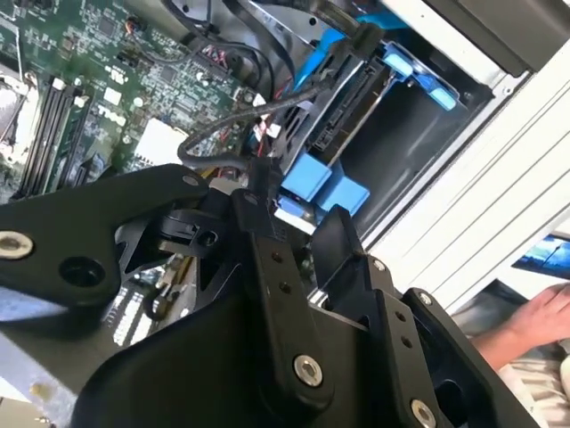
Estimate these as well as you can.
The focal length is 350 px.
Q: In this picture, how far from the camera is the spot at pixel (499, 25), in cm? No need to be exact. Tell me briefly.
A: 16 cm from the camera.
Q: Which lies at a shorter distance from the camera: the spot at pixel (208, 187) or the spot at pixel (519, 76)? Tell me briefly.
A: The spot at pixel (208, 187) is the nearer one.
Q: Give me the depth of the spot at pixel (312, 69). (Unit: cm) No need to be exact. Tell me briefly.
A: Around 24 cm.
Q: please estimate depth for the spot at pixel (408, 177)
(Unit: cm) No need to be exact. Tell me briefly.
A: The camera is 23 cm from the spot at pixel (408, 177).
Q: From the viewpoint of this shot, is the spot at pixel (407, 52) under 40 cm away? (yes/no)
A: Yes.
